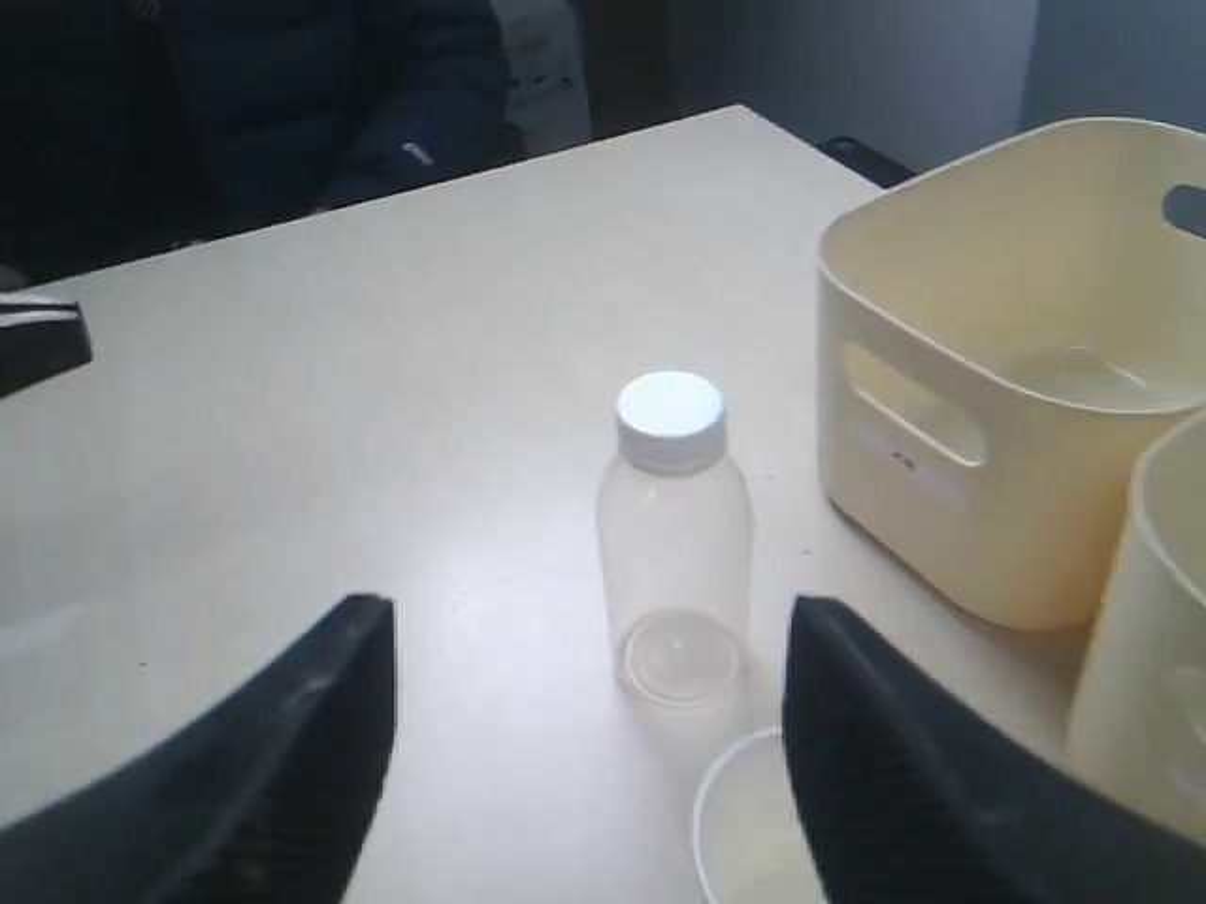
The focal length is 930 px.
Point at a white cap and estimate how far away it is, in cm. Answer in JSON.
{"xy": [671, 419], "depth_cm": 31.6}
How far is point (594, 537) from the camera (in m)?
0.492
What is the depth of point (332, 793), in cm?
9.5
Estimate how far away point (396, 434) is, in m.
0.572
